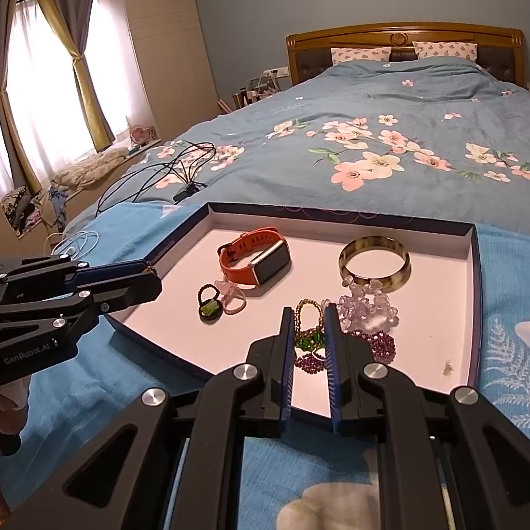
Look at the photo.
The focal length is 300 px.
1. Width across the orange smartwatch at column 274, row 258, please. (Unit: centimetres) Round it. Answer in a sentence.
To fit around the orange smartwatch at column 274, row 258, the fingers should spread 6 cm.
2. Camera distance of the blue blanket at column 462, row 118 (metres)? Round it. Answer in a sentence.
From where the picture was taken, the blue blanket at column 462, row 118 is about 0.88 m away.
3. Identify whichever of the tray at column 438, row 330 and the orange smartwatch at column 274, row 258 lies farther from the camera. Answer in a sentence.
In this photo, of the tray at column 438, row 330 and the orange smartwatch at column 274, row 258, the more distant one is the orange smartwatch.
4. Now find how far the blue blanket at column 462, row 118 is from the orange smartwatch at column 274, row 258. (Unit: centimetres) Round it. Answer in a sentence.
The Euclidean distance from the orange smartwatch at column 274, row 258 to the blue blanket at column 462, row 118 measures 96 cm.
